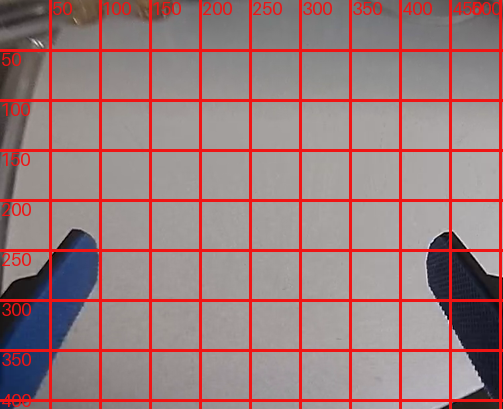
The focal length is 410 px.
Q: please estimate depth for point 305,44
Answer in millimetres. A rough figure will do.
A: 446 mm
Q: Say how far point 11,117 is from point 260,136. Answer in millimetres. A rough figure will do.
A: 278 mm
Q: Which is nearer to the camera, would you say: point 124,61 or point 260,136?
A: Point 260,136
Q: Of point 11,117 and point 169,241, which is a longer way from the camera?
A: Point 11,117
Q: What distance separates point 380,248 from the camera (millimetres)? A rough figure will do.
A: 312 mm
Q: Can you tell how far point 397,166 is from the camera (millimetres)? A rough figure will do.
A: 352 mm
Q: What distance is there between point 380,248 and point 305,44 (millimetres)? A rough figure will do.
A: 263 mm
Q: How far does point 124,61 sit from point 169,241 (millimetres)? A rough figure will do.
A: 245 mm
